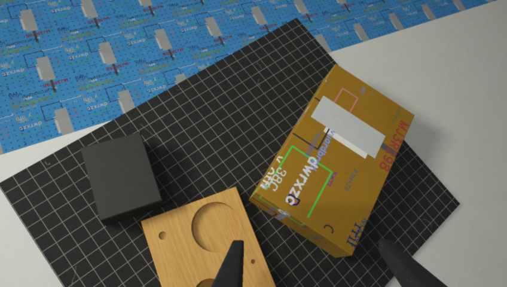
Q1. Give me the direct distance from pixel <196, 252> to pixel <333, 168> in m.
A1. 0.148

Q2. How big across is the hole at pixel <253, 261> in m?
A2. 0.004

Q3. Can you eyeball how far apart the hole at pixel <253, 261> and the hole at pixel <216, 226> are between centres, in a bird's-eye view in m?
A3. 0.045

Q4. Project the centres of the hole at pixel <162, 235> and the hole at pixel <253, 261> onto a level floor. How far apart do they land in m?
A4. 0.083

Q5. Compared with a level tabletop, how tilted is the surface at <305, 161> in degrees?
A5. 0

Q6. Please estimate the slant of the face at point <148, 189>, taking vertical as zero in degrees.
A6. 90

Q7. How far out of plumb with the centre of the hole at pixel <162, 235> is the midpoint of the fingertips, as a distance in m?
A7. 0.069

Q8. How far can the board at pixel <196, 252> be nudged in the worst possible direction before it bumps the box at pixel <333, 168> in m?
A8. 0.009

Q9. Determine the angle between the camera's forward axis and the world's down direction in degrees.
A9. 24

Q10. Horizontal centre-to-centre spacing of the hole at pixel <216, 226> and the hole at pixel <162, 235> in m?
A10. 0.047

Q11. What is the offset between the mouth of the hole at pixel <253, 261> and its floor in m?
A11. 0.004

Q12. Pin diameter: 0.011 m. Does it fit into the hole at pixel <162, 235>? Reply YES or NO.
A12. NO

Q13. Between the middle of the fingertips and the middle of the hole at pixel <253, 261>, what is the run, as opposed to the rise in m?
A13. 0.016

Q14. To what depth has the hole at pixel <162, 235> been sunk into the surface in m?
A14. 0.003

